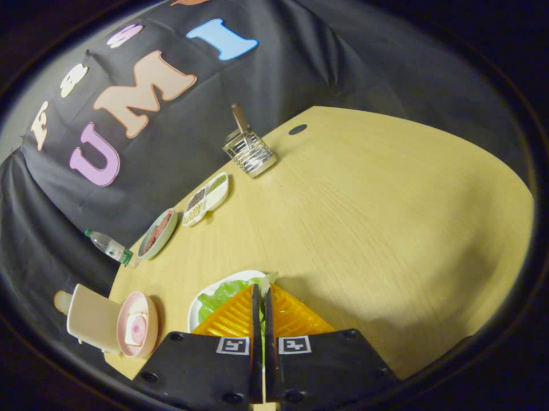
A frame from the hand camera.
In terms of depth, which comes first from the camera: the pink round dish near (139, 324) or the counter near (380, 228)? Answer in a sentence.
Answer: Between the pink round dish near (139, 324) and the counter near (380, 228), the one more in the foreground is the counter.
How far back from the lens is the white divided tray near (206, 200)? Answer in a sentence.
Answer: The distance between the lens and the white divided tray near (206, 200) is 454 mm.
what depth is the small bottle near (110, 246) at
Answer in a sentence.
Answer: In this image, the depth of the small bottle near (110, 246) is roughly 424 mm.
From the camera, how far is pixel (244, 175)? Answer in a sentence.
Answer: The distance between the lens and pixel (244, 175) is 454 mm.
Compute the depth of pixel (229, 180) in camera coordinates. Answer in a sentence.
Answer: The z-distance from the camera to pixel (229, 180) is 500 mm.
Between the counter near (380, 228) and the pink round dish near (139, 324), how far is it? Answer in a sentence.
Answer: Measured in 3D, the distance from the pink round dish near (139, 324) to the counter near (380, 228) is 452 mm.
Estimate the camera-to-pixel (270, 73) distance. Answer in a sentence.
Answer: Along the camera's viewing axis, pixel (270, 73) is 509 mm out.
